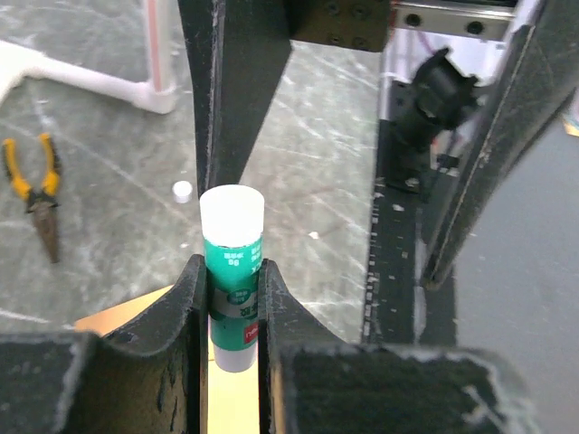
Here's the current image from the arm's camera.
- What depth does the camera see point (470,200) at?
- Approximately 10.2 cm.
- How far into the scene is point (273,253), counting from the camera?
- 47.0 cm or so.
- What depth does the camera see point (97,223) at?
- It's roughly 42.7 cm from the lens.
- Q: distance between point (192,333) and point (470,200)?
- It comes to 7.5 cm.
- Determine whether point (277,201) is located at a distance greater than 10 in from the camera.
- yes
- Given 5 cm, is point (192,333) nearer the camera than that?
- no
